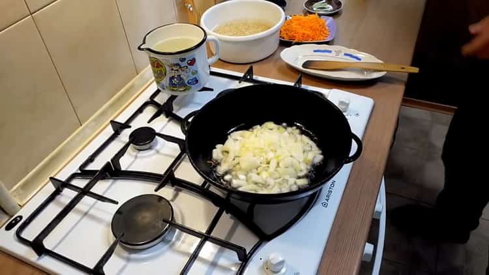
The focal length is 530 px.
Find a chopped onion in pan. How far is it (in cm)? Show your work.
Position in the image: (266, 158)
Edge pixels: (214, 161), (321, 156)
Apparent size = √((321 - 214)² + (161 - 156)²) = 107 px
True size ≈ 19.1 cm
Distance = focal length × true size / apparent size = 530 × 19.1 / 107 = 94.6 cm
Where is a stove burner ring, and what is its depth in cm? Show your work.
Position in the image: (142, 221)
Edge pixels: (114, 236), (170, 204)
Apparent size = √((170 - 114)² + (236 - 204)²) = 64 px
True size ≈ 10.9 cm
Distance = focal length × true size / apparent size = 530 × 10.9 / 64 = 90.3 cm
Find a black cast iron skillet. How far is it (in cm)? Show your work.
Position in the image: (278, 113)
Edge pixels: (182, 128), (360, 140)
Apparent size = √((360 - 182)² + (140 - 128)²) = 178 px
True size ≈ 33.7 cm
Distance = focal length × true size / apparent size = 530 × 33.7 / 178 = 100.3 cm
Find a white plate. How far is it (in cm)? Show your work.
Position in the image: (331, 55)
Edge pixels: (280, 53), (385, 72)
Apparent size = √((385 - 280)² + (72 - 53)²) = 107 px
True size ≈ 24.9 cm
Distance = focal length × true size / apparent size = 530 × 24.9 / 107 = 123.3 cm
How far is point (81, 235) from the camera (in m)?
0.895
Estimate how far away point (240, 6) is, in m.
1.312
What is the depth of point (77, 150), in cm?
105.6
